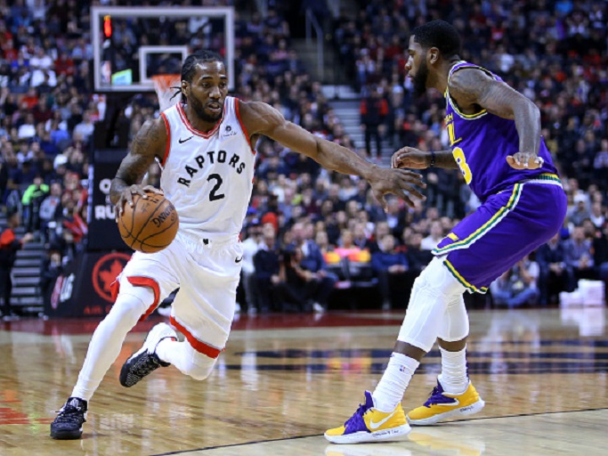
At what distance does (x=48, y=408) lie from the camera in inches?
222

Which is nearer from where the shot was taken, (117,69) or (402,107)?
(117,69)

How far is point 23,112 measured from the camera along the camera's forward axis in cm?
1756

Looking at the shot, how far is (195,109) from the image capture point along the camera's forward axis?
5.35m

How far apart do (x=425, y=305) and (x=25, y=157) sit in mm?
13081

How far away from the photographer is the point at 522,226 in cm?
476

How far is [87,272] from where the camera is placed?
42.3ft

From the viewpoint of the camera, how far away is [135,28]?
13.8 meters

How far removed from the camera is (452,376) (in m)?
5.30

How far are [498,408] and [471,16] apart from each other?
19812 mm

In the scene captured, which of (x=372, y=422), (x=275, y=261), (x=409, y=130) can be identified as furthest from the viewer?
(x=409, y=130)

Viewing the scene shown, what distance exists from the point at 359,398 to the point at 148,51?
789 centimetres

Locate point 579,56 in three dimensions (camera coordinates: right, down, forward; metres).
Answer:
(6.55, -4.07, 23.66)

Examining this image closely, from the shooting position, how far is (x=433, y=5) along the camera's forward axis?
80.0 ft

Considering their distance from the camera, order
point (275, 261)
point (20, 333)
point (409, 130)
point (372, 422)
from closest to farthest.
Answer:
point (372, 422)
point (20, 333)
point (275, 261)
point (409, 130)

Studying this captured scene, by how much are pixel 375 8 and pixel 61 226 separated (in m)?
12.0

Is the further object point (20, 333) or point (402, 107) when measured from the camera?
point (402, 107)

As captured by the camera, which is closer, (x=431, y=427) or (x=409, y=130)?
(x=431, y=427)

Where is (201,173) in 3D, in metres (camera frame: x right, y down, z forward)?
(-0.54, -0.29, 5.29)

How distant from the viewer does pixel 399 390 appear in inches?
184

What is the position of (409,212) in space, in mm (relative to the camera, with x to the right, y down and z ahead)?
(1749, -259, 16606)

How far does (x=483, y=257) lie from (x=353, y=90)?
17741mm

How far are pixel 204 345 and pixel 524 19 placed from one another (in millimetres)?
20785
